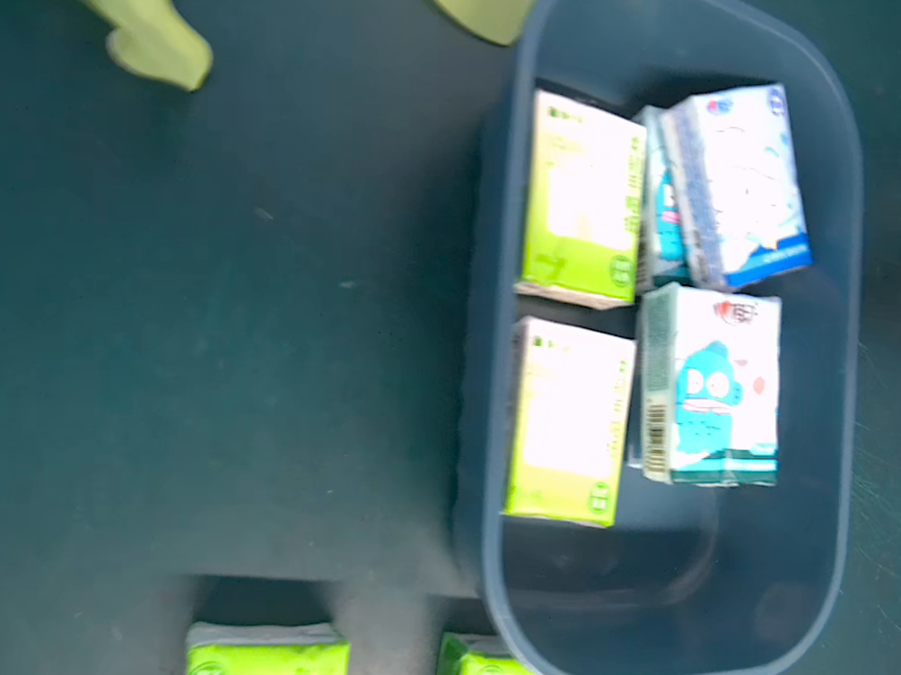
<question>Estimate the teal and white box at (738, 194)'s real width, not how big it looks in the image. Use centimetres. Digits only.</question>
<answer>5.0</answer>
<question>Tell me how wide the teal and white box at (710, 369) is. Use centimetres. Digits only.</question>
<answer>5.5</answer>
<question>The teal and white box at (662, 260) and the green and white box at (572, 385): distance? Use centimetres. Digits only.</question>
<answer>6.7</answer>
